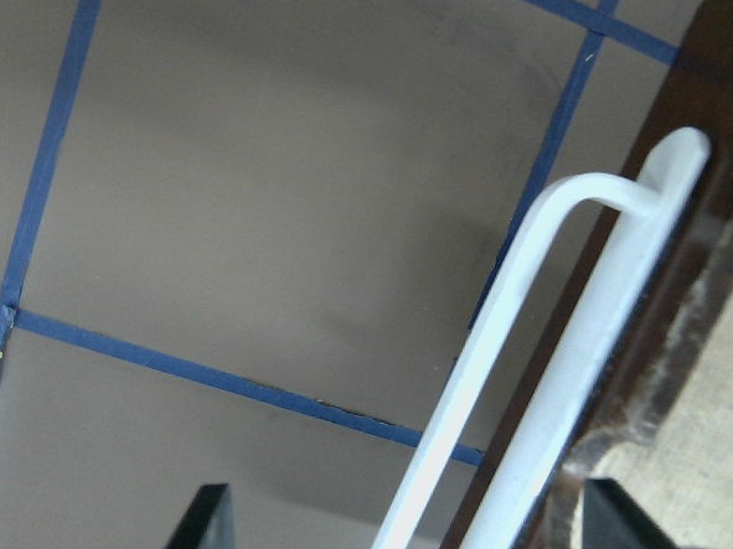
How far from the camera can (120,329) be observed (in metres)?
0.303

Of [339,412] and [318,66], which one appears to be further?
[339,412]

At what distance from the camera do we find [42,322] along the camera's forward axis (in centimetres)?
29.8

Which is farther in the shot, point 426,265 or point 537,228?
point 426,265

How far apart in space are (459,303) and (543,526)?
16.8 cm

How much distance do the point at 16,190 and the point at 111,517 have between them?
18.6 cm

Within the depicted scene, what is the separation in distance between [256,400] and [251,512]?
0.226 ft

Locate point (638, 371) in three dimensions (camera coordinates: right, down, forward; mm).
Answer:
(71, 25, 149)

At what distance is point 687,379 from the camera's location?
14.3 cm

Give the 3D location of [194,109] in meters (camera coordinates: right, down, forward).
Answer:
(-0.086, -0.083, 0.287)

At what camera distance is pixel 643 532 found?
11.7 centimetres

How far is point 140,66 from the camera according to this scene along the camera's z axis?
0.920 feet

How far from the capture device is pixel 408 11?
289mm

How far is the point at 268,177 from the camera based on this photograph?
297 mm

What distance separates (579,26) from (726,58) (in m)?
0.143

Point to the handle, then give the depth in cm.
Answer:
(559, 402), 17.1 cm

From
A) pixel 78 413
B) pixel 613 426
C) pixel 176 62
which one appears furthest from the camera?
pixel 78 413

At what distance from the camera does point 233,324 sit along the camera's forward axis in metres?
0.309
